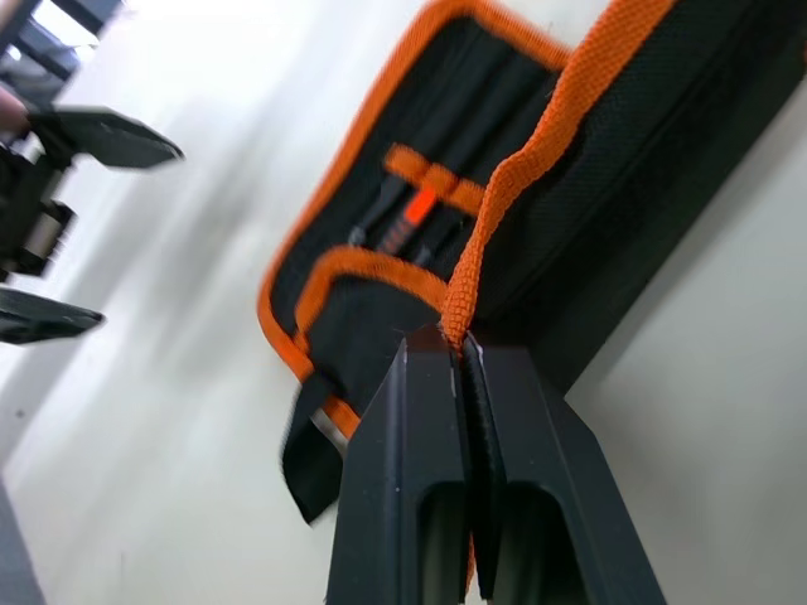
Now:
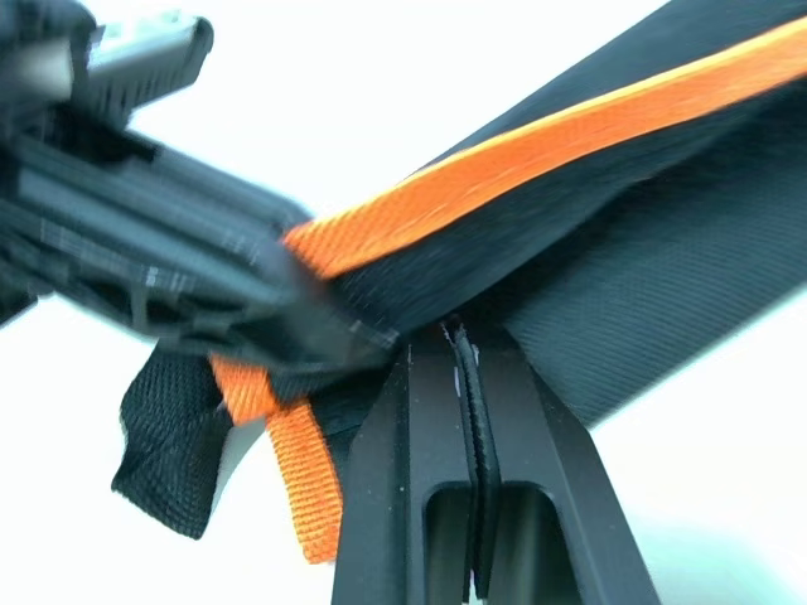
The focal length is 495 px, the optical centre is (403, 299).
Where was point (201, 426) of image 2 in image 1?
[330, 445]
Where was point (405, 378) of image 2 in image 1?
on the gripper
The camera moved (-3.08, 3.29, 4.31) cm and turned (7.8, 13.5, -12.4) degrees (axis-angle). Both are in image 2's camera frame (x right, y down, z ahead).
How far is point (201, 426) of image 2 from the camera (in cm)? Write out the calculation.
In image 1: (330, 445)
Lens distortion: small
Corrected for the turn = (330, 445) rotated by (-7.8, -13.5, 12.4) degrees = (155, 500)
Parallax in y = 500 - 426 = 74 px
Pixels from centre = 500 - 299 = 201 px
Depth = (focal length * move down - pixels from centre * move ahead) / parallax = (495 * 3.29 - 201 * 4.31) / 74 = (1628.55 - 866.31) / 74 = 762.24 / 74 = 10.3 cm
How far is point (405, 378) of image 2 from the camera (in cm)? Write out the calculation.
In image 1: it moves with the camera, so can't triangulate
Estimated depth ~ 7.3 cm
